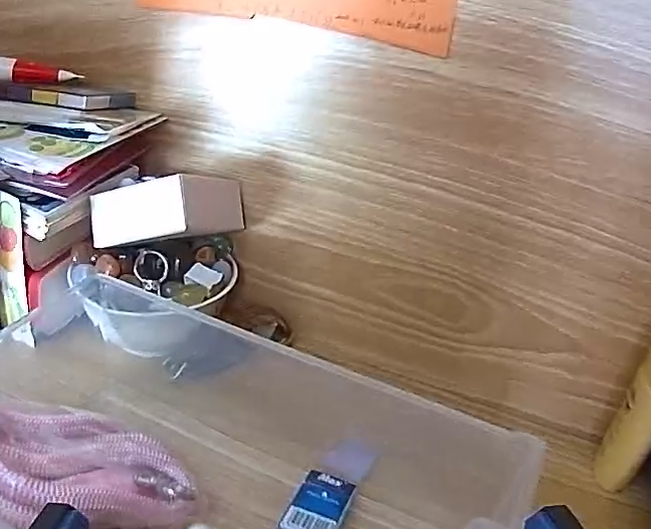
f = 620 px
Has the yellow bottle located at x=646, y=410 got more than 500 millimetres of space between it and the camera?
No

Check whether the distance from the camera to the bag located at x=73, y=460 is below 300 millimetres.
Yes

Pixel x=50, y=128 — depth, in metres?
0.357 metres

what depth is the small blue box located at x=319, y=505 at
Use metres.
0.291 metres

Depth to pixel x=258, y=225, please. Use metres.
0.415 metres

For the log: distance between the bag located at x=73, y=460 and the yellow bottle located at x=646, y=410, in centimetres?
29.4 centimetres

